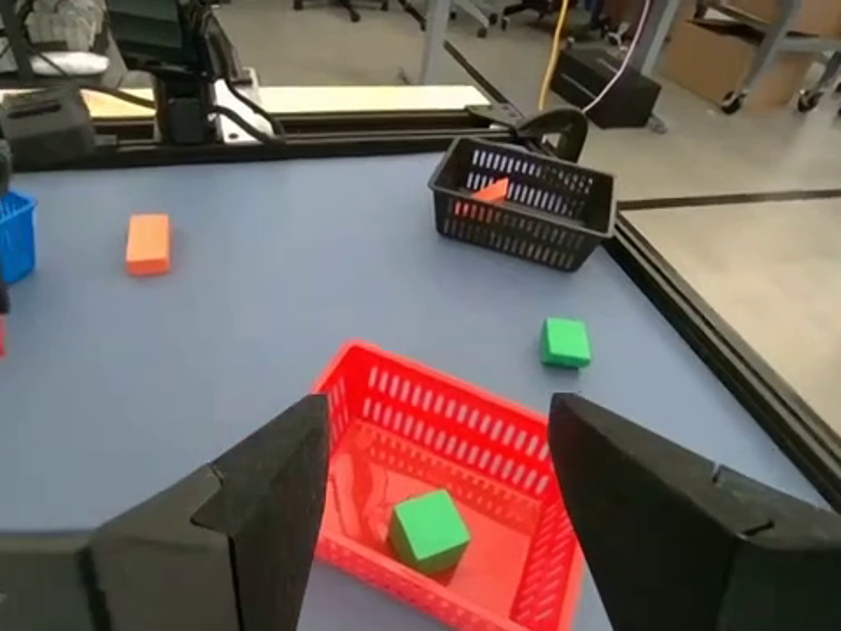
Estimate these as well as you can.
Q1. How far above or below the gripper's pointing line does the red tray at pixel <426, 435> sit in the in-hand camera?
A1. down: 12.7cm

Q2. The green block at pixel <430, 537>: still ahead of the fingertips after they advance 20cm in the direction they face? (yes/no)
A2. no

Q3. 10cm forward along the gripper axis — would that still leave it short of the red tray? (yes/no)
A3. yes

Q4. How should the TCP move vertically in its camera image, up or down, to point straight at the green block at pixel <430, 537>?
A4. down

